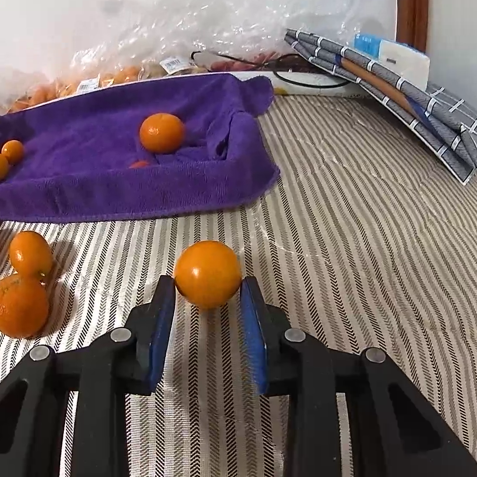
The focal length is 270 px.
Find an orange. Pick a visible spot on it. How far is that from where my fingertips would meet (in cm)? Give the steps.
Where the fingertips would meet: at (210, 289), depth ≈ 12.9 cm
Orange: at (208, 274), depth ≈ 10.7 cm
Forward = object depth - fingertip depth = 10.7 - 12.9 = -2.2 cm
Right of the fingertips ≈ -0.1 cm
Down from the fingertips ≈ -1.2 cm
Straight-line distance = √(forward² + right² + down²) = √((-2.2)² + (-0.1)² + (-1.2)²) = 2.5 cm
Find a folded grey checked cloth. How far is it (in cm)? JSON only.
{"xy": [422, 105], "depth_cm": 19.5}
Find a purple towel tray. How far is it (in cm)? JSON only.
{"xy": [97, 198], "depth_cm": 18.2}
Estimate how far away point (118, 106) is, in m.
0.33
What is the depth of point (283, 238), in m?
0.17
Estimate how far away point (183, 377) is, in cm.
11.1
